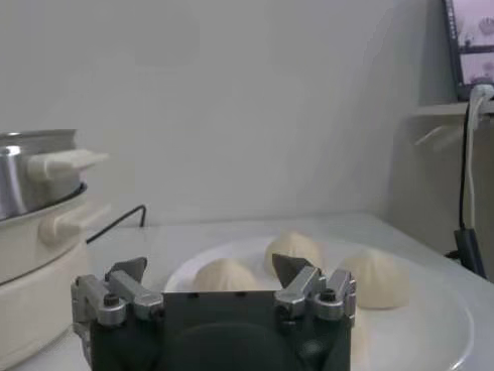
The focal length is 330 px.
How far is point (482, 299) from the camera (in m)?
0.38
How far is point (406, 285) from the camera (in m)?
0.38
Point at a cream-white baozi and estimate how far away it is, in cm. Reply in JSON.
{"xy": [379, 274], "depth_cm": 37.8}
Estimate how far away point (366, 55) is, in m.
0.68
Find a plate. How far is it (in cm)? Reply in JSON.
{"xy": [419, 334], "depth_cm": 31.5}
